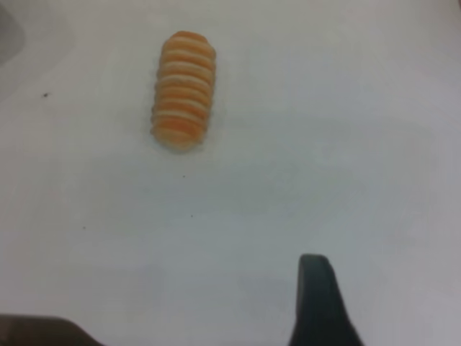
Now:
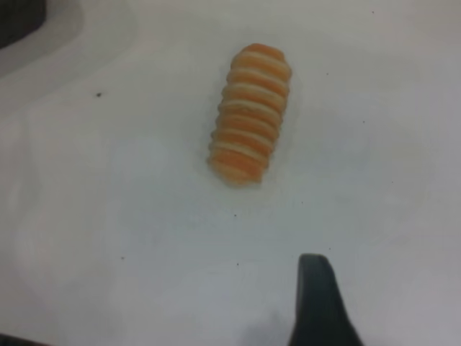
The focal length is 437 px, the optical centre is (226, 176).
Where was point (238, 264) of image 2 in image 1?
[192, 216]
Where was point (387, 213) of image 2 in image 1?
[315, 154]
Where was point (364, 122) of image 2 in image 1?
[284, 86]
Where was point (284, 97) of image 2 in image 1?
[211, 71]
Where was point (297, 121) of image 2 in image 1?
[227, 93]
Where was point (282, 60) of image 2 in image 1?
[205, 42]
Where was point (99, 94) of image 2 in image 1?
[45, 95]
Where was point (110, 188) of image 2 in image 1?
[65, 171]
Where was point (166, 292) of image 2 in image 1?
[130, 251]
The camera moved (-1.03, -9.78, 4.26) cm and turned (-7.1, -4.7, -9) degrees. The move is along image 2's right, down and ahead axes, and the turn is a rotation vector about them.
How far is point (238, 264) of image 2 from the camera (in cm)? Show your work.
Match in image 1: (192, 216)
Lens distortion: small
With the camera's turn undone = (192, 216) rotated by (7.1, 4.7, 9) degrees = (226, 159)
Parallax in y = 159 - 264 = -105 px
Pixels from centre = 159 - 176 = -17 px
Depth = (focal length · move down - pixels from centre · move ahead) / parallax = (437 · (-9.78) - (-17) · 4.26) / (-105) = (-4273.86 - (-72.42)) / (-105) = -4201.44 / (-105) = 40.0 cm
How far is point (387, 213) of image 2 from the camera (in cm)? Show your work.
Match in image 1: (315, 154)
Lens distortion: small
With the camera's turn undone = (315, 154) rotated by (7.1, 4.7, 9) degrees = (361, 116)
Parallax in y = 116 - 213 = -97 px
Pixels from centre = 116 - 176 = -60 px
Depth = (focal length · move down - pixels from centre · move ahead) / parallax = (437 · (-9.78) - (-60) · 4.26) / (-97) = (-4273.86 - (-255.6)) / (-97) = -4018.26 / (-97) = 41.4 cm
